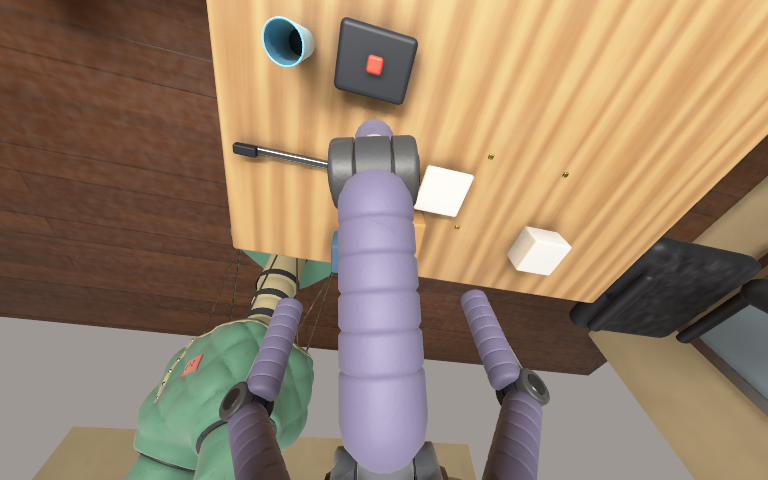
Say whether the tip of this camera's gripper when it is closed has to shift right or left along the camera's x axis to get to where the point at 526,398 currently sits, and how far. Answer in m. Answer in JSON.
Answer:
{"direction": "right", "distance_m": 0.056}

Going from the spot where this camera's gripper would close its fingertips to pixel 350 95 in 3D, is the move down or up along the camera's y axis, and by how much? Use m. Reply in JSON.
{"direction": "up", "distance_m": 0.226}

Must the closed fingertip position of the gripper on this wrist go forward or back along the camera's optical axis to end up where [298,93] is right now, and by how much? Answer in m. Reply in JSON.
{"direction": "forward", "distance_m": 0.266}

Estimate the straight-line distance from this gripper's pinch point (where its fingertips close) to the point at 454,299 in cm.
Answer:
186.6

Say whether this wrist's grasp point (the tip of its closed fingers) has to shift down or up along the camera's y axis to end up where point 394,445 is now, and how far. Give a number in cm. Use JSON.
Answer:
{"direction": "down", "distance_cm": 1.8}

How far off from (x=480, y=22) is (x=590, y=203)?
0.392 m

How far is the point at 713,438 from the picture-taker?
1.426 meters

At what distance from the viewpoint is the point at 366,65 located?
351mm

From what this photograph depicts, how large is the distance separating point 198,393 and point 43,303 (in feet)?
7.065

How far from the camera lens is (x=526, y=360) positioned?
2.408 metres

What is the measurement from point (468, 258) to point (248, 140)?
48.6 cm

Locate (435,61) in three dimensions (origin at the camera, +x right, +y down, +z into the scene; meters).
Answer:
(0.073, -0.252, 0.381)

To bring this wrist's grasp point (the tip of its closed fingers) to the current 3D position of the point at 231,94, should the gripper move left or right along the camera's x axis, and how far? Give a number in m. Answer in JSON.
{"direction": "left", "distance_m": 0.222}

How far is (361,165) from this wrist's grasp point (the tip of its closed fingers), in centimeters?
8.9

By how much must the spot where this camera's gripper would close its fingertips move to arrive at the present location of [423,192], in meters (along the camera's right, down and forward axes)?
(0.072, -0.093, 0.343)

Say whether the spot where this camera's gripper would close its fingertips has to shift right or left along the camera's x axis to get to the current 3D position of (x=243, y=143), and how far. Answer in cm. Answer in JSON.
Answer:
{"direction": "left", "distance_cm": 22.1}

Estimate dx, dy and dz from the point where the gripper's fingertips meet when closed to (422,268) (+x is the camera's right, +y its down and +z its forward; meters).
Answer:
(0.090, 0.056, 0.485)

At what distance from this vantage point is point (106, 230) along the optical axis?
1452 mm

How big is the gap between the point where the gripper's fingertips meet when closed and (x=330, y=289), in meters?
1.716

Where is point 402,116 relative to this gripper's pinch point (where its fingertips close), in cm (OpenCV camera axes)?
(3.1, -20.3, 29.0)
